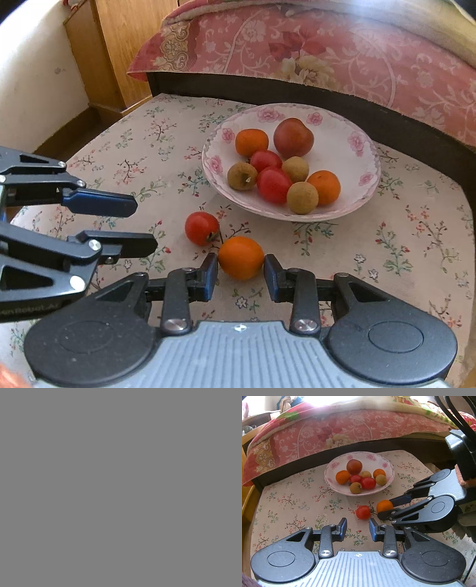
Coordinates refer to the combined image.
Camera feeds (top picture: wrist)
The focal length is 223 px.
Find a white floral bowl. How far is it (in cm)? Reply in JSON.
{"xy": [357, 143], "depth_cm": 21.8}
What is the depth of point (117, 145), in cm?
30.8
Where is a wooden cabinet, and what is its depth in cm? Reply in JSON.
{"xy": [119, 45], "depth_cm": 53.9}
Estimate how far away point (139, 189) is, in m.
0.241
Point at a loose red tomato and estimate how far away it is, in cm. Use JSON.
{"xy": [201, 228], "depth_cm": 17.6}
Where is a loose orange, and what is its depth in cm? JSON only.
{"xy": [241, 257], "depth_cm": 13.6}
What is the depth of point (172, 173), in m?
0.250
